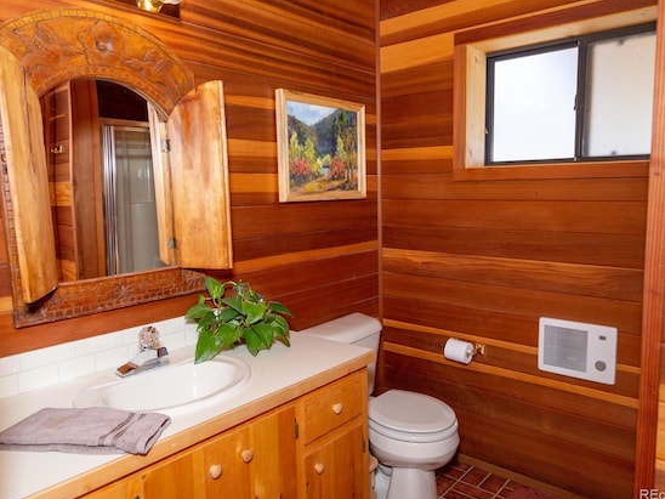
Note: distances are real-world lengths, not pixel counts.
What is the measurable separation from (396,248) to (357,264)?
0.25 meters

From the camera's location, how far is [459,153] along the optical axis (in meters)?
2.45

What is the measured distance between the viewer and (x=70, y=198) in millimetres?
1570

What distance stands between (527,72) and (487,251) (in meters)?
0.88

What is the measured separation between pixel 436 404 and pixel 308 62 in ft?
5.55

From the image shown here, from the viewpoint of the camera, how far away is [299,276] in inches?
92.6

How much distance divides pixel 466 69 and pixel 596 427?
5.69 ft

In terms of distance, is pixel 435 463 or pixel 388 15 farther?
pixel 388 15

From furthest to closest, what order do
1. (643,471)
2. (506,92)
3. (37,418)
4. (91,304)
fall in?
(506,92), (91,304), (37,418), (643,471)

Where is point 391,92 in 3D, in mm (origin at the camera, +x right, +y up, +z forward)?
(317, 844, 2688)

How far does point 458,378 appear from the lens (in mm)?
2609

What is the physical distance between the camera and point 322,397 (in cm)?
166

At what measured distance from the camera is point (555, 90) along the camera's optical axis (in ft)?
7.63

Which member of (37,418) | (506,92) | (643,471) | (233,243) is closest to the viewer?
(643,471)

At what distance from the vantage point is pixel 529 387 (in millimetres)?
2380

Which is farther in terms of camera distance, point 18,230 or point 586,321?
point 586,321

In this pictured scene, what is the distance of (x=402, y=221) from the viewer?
274cm

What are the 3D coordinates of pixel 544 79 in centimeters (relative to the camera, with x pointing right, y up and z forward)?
(100, 80, 236)

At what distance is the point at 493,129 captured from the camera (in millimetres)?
2532

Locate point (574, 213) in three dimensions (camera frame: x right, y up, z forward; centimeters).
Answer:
(105, 16, 217)

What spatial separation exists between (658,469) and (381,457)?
1285mm

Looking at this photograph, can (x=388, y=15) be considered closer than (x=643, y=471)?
No

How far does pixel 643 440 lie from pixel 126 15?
1856mm
